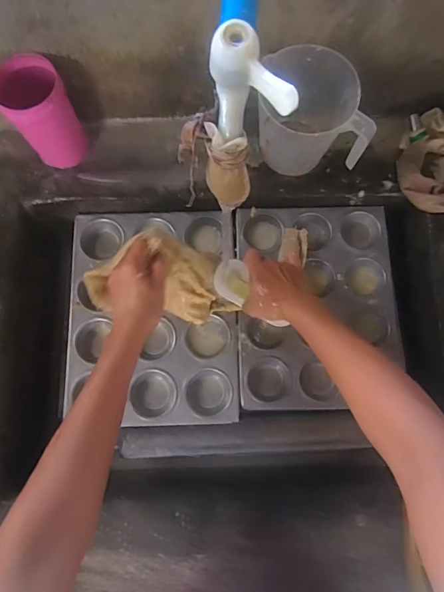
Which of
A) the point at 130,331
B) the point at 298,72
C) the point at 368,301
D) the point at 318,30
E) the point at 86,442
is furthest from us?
the point at 368,301

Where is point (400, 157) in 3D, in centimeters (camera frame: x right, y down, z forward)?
(27.9, -21.7, 62.4)

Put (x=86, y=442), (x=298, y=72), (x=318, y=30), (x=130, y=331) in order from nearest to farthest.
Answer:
(x=86, y=442)
(x=130, y=331)
(x=318, y=30)
(x=298, y=72)

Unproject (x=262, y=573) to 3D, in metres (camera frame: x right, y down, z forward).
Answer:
(0.053, 0.358, 0.515)

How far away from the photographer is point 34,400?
2.105ft

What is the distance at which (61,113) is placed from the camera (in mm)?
541

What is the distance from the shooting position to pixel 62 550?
1.079 feet

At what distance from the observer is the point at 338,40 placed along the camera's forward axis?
50.1 centimetres

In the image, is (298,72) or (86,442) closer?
(86,442)

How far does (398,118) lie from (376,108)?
0.133 feet

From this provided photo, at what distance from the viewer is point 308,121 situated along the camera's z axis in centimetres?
60.6

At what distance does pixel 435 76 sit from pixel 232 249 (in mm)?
378

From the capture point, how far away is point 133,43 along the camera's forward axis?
0.505 m

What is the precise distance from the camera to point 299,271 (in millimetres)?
533

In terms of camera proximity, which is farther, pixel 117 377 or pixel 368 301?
pixel 368 301

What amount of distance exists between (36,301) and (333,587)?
59.3 centimetres

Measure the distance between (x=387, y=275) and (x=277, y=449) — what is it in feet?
1.069

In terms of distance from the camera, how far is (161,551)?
1.692 feet

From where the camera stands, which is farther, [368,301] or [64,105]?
[368,301]

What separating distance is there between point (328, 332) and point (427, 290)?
0.264 m

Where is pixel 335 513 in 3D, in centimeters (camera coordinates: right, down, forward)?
(15.1, 28.8, 52.9)

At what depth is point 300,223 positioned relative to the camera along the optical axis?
65.3 centimetres

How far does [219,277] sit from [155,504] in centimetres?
31.6
